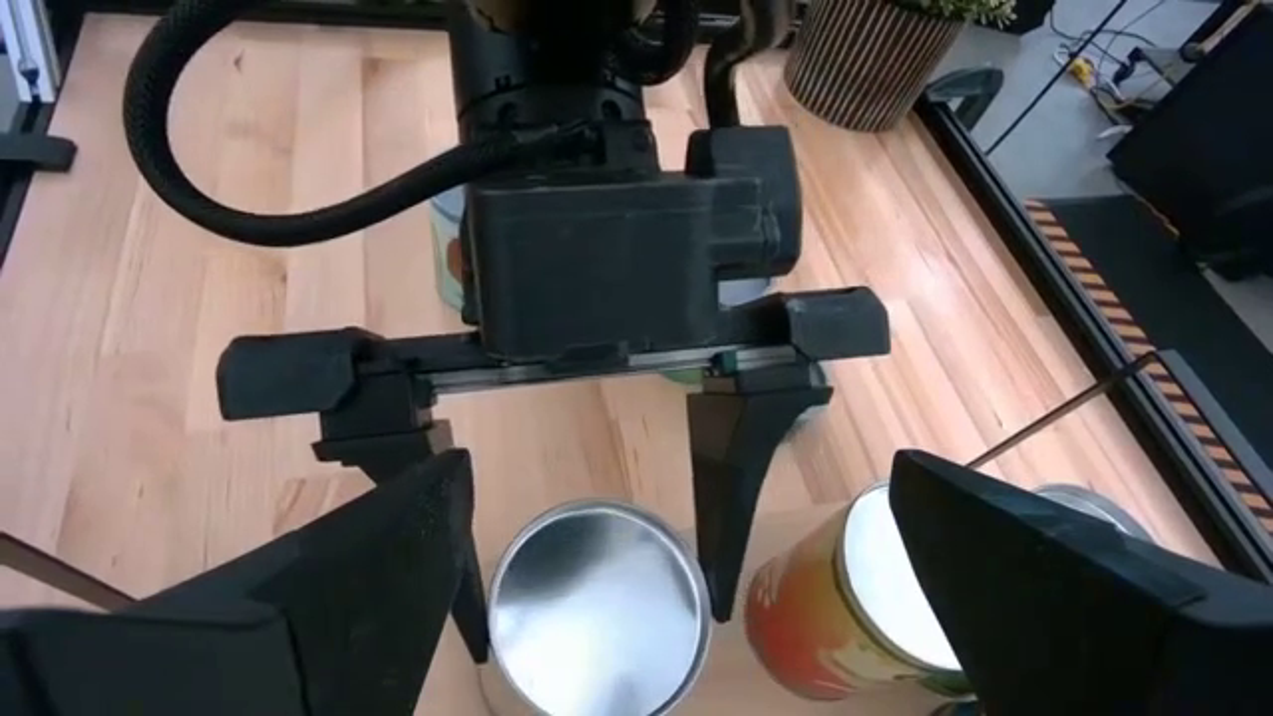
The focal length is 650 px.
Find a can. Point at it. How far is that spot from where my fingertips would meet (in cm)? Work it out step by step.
Where the fingertips would meet: pixel (694, 473), depth: about 10.9 cm
Can: pixel (599, 587), depth: about 20.4 cm
Ahead = object depth - fingertip depth = 20.4 - 10.9 = 9.5 cm
Right of the fingertips: about -2.1 cm
Down from the fingertips: about 5.3 cm
Distance = sqrt(ahead^2 + right^2 + down^2) = sqrt(9.5^2 + (-2.1)^2 + 5.3^2) = 11.1 cm
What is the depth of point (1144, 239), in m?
2.122
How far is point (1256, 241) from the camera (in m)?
2.027
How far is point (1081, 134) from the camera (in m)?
2.426
